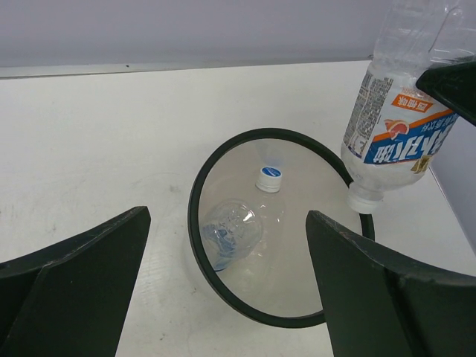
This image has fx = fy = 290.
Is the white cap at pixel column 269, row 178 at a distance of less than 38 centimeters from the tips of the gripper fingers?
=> Yes.
